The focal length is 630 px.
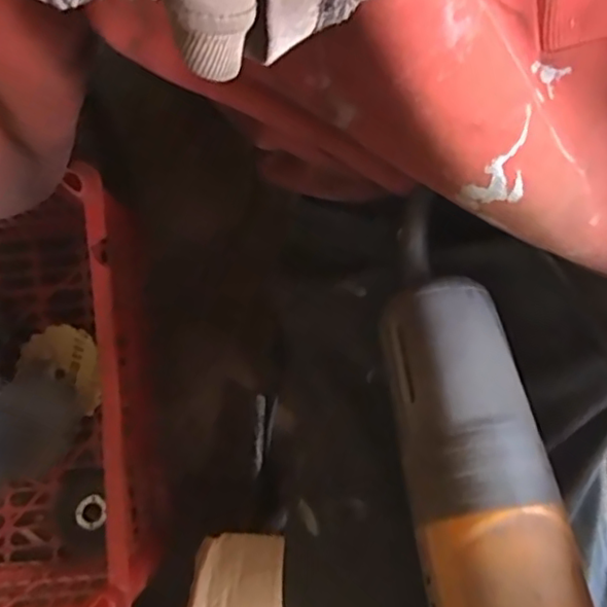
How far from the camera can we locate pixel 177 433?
567 millimetres

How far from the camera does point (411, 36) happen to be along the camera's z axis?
0.594ft

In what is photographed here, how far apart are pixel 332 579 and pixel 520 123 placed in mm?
206

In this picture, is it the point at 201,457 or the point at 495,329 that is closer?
the point at 495,329

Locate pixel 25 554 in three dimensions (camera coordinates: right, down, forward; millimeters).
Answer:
(-233, 209, 525)

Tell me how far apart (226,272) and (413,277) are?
33.8 centimetres

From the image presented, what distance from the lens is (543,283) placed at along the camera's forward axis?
29.6cm

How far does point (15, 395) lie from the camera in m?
0.495

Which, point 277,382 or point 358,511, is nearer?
point 358,511

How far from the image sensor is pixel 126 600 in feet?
1.333

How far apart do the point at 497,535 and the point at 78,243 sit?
44.2 cm

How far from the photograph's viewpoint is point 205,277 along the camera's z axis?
62.0 cm

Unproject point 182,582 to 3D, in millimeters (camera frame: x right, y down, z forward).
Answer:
(-97, 225, 506)

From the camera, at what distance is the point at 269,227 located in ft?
2.101

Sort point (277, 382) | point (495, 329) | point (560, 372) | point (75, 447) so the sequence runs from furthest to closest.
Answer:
point (277, 382)
point (75, 447)
point (560, 372)
point (495, 329)

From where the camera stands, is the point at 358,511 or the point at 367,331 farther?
the point at 367,331

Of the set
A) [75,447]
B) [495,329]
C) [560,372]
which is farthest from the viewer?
[75,447]

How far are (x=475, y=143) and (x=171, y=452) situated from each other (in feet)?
1.426

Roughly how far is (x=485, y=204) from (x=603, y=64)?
0.219 feet

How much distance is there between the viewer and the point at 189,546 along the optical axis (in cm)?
52.2

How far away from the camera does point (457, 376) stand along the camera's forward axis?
0.258m

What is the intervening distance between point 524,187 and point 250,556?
1.191 feet

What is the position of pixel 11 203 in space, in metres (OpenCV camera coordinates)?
(-0.186, -0.064, 0.401)
